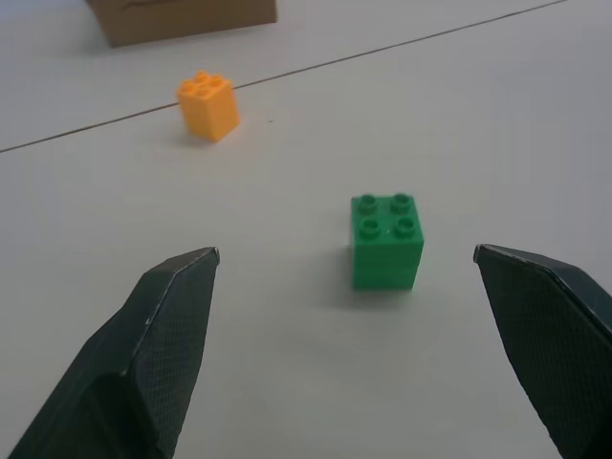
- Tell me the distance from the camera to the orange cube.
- Approx. 26.2 cm.
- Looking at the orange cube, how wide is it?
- Approx. 3.8 cm.
